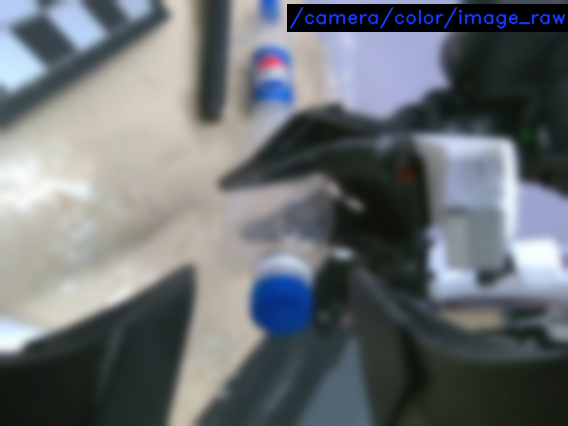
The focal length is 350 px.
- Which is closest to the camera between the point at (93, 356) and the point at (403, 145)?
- Should be the point at (93, 356).
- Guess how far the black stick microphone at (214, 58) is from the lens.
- Around 401 mm.
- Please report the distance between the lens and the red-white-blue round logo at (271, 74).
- It's 440 mm away.
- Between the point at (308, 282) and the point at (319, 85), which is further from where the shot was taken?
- The more distant is the point at (319, 85).
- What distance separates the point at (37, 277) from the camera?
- Estimated at 259 mm.
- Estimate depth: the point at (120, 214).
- The point at (120, 214) sits about 315 mm away.
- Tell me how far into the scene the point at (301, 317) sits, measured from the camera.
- 165 mm from the camera.
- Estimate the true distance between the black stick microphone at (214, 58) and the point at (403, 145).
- Best guess: 301 mm.
